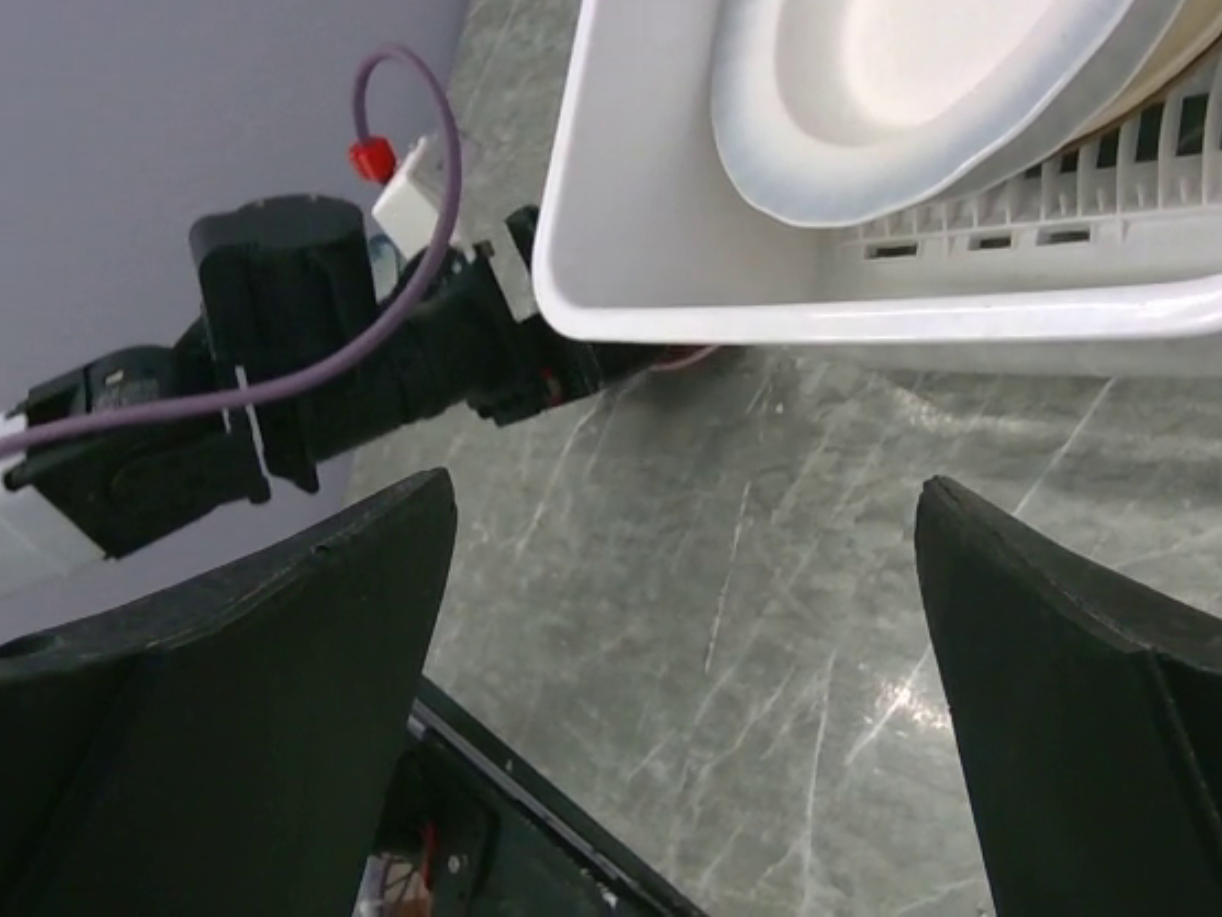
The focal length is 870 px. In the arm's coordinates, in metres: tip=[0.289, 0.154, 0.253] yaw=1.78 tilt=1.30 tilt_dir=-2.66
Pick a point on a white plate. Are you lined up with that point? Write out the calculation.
White plate: pixel (919, 3)
Going straight down, the gripper lands at: (1172, 583)
Gap right in the image ≈ -0.023 m
Gap up in the image ≈ 0.208 m
Image right, in the arm's axes = (cos(yaw), sin(yaw)) = (cos(1.78), sin(1.78)) = (-0.208, 0.978)
Image up, in the arm's axes = (-sin(yaw), cos(yaw)) = (-0.978, -0.208)
Move = gap right * image right + gap up * image up = -0.023 * (-0.208, 0.978) + 0.208 * (-0.978, -0.208) = (-0.199, -0.066) m
Target = tip + move = (0.289, 0.154) + (-0.199, -0.066) = (0.090, 0.088) m
Distance to move = sqrt((-0.199)^2 + (-0.066)^2) = 0.210 m
Lined up (within 0.02 m)? 0.210 >= 0.02, so no
